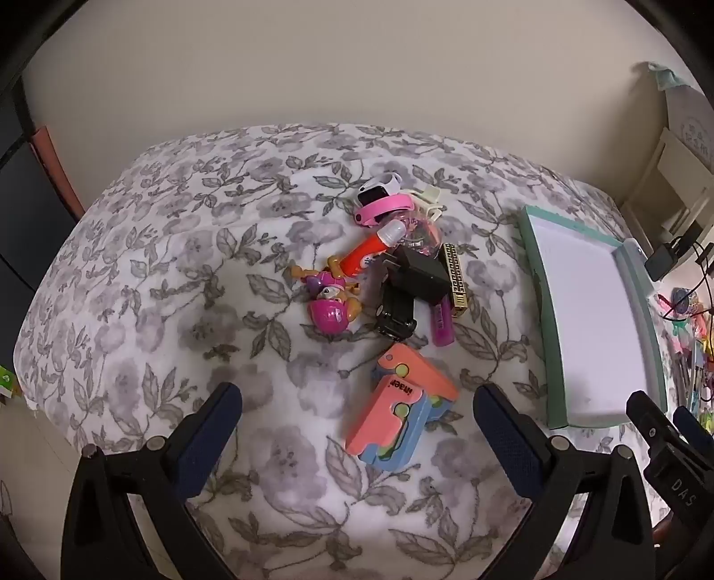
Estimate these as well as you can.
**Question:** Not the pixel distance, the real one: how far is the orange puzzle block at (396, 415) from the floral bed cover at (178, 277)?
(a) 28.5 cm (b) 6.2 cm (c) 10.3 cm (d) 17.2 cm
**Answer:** (a) 28.5 cm

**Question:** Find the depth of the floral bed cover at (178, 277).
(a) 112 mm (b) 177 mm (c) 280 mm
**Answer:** (c) 280 mm

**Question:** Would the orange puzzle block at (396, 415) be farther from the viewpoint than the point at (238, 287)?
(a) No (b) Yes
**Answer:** (a) No

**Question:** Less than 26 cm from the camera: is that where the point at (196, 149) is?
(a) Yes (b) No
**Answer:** (b) No

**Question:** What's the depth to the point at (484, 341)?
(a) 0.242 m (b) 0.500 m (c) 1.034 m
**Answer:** (a) 0.242 m

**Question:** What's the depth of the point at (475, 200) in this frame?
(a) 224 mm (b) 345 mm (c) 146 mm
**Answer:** (b) 345 mm

